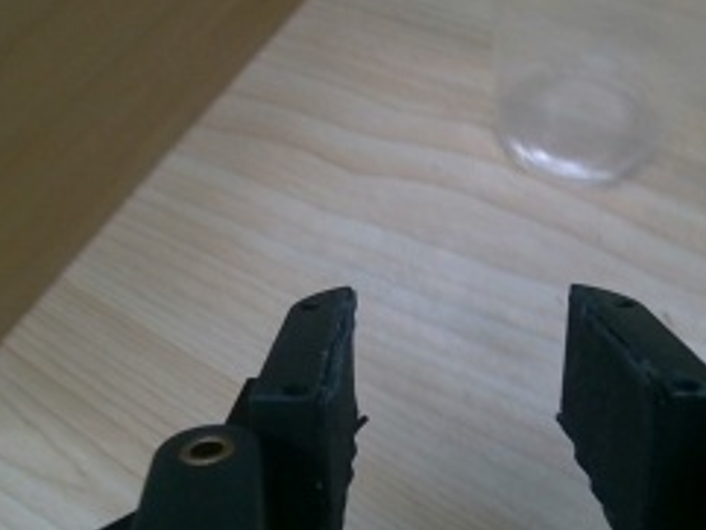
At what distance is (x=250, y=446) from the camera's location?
2.68 inches

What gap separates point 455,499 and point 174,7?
0.480 ft

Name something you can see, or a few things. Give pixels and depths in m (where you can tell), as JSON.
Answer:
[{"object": "box wall", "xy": [7, 162], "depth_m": 0.154}, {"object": "glass", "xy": [578, 103]}]

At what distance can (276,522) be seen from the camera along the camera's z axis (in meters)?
0.073

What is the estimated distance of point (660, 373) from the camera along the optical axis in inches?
2.73

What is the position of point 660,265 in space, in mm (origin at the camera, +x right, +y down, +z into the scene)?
(81, 0, 161)

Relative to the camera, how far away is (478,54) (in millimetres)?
208

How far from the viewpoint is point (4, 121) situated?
14.9 cm

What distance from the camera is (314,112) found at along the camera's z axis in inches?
7.94

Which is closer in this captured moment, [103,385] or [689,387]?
[689,387]

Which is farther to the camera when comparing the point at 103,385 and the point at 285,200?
the point at 285,200

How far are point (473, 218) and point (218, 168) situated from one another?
0.077 m

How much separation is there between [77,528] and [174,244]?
0.248 feet

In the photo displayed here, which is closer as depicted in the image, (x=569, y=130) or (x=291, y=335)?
(x=291, y=335)

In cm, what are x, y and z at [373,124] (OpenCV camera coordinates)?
(0.7, -4.3, 19.7)

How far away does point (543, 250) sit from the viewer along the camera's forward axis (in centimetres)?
16.7

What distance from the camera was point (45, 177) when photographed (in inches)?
6.47

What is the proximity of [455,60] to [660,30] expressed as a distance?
3.17 inches
